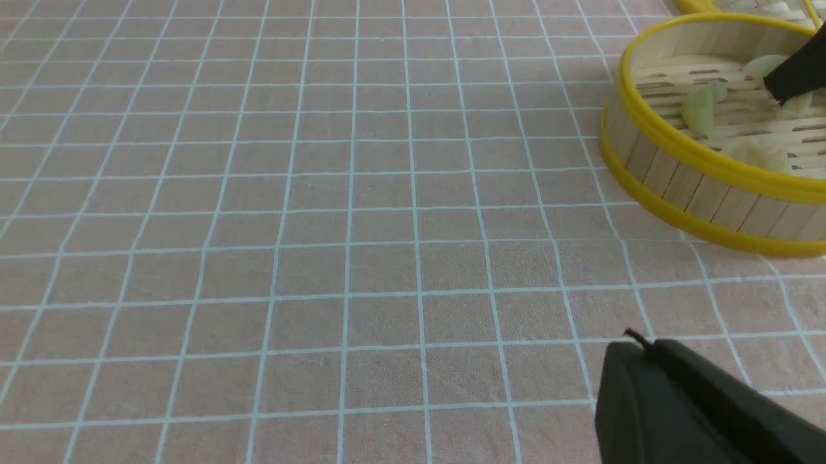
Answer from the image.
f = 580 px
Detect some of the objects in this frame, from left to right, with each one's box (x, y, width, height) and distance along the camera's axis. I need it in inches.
1. round yellow-rimmed basket: [599, 13, 227, 243]; 15.7 in
2. pale green object: [681, 82, 39, 54]; 17.9 in
3. white object: [720, 137, 72, 37]; 15.7 in

